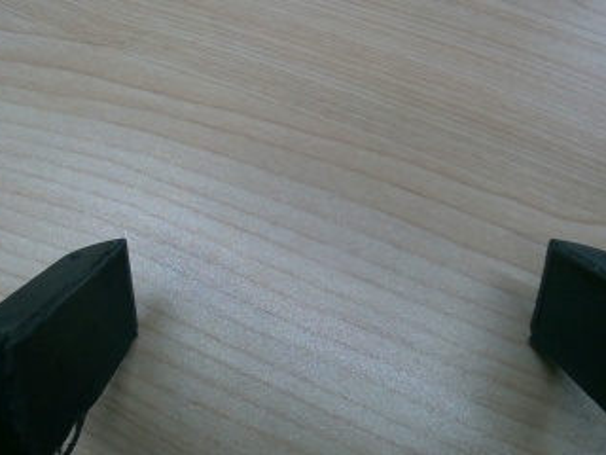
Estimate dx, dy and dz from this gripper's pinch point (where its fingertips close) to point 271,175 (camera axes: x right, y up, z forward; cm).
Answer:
(-1.6, 2.1, 0.3)

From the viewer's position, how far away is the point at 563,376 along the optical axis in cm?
9.3

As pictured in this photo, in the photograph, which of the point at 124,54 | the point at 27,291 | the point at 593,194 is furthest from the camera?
the point at 124,54

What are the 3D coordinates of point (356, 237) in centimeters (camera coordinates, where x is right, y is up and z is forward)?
(1.4, -0.3, 10.7)

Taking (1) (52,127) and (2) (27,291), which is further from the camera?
(1) (52,127)

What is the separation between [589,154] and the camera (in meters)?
0.119

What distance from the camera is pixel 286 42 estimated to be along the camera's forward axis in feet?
0.457

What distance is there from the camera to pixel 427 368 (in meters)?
0.092

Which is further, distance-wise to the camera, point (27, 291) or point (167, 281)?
point (167, 281)

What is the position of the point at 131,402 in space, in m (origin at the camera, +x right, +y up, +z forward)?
(-0.037, -0.038, 0.088)

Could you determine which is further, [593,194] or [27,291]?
[593,194]

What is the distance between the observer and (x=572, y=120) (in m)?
0.125

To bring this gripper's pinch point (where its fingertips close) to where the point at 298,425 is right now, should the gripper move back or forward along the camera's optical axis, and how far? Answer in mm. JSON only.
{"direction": "back", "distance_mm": 26}

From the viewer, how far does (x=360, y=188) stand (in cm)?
11.3

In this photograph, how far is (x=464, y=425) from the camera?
8.7 cm

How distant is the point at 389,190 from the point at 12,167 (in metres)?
0.107

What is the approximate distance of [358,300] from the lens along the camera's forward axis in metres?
0.099

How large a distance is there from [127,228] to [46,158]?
0.118 ft

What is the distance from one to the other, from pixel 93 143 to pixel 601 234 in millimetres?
143

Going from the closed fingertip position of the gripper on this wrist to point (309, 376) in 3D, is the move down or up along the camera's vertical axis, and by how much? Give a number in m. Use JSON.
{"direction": "down", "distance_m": 0.027}

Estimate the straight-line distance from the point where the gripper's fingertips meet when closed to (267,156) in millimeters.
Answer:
32

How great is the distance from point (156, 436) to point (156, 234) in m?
0.048

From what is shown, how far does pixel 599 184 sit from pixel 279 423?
106 millimetres

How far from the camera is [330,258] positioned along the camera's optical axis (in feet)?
0.342

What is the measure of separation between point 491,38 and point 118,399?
15.5 centimetres

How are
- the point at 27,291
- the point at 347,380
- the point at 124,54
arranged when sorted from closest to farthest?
the point at 27,291 → the point at 347,380 → the point at 124,54

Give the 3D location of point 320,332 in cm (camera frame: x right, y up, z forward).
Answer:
(0.4, -2.4, 9.6)
